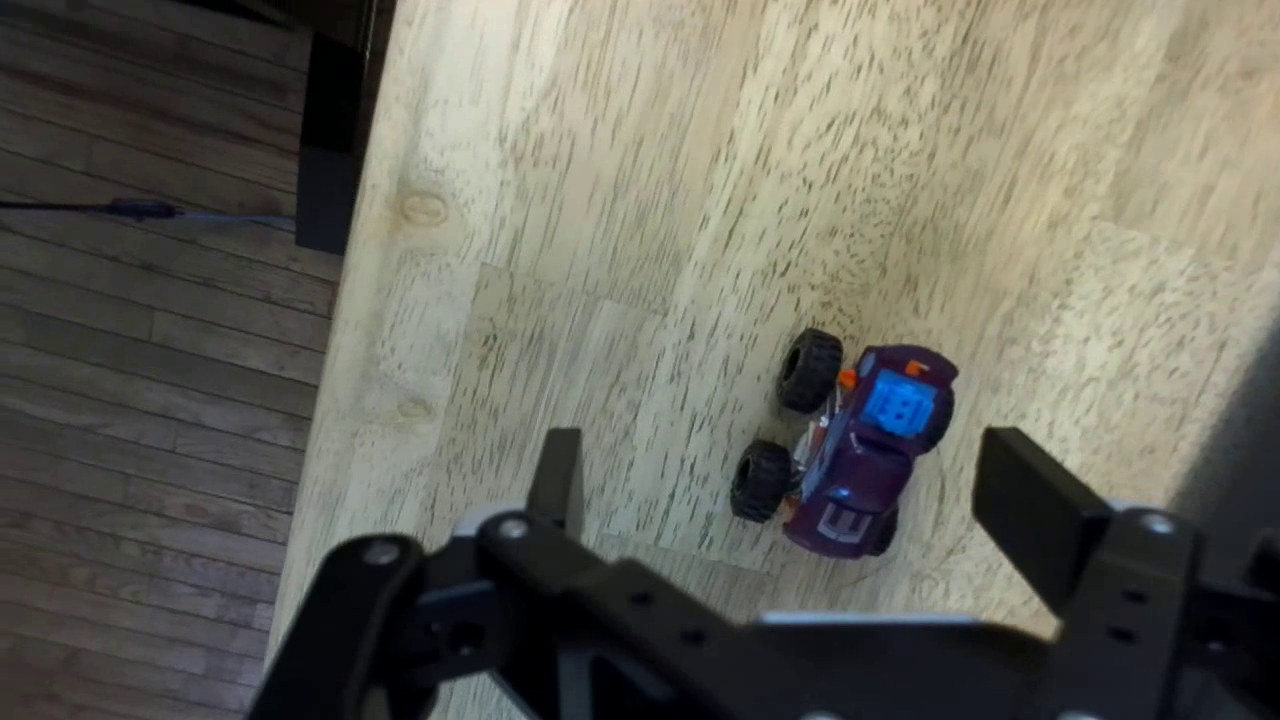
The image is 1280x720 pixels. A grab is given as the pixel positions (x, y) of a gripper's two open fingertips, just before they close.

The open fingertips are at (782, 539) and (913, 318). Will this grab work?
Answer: Yes

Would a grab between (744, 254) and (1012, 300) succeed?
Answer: No

